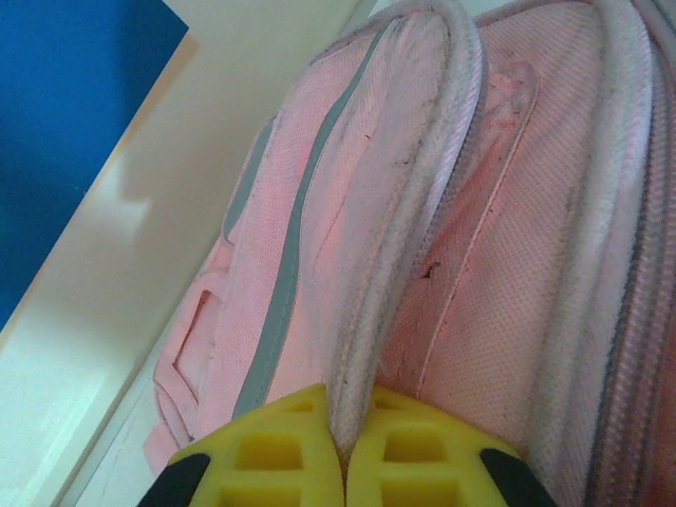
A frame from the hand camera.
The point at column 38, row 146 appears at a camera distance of 12.2 in.
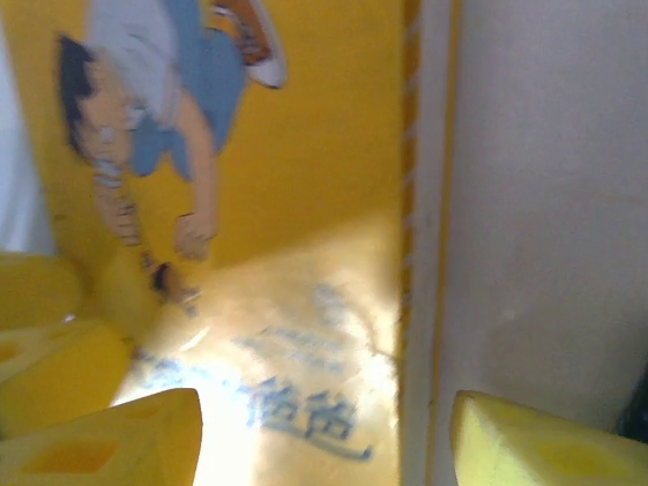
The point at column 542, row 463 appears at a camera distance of 2.5 in.
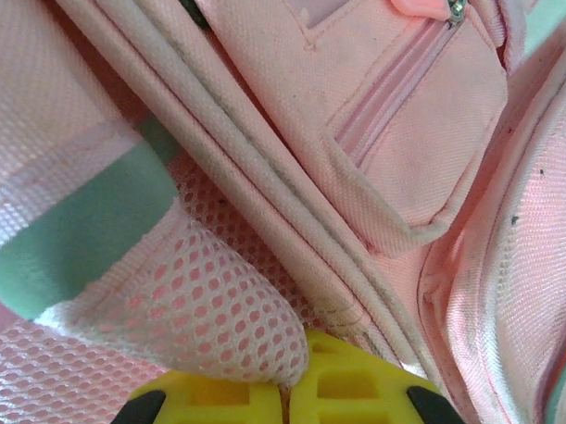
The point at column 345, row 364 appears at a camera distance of 2.8 in.
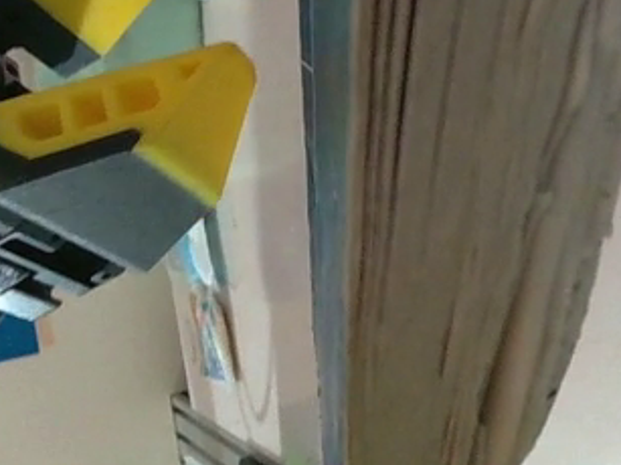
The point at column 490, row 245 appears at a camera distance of 2.2 in.
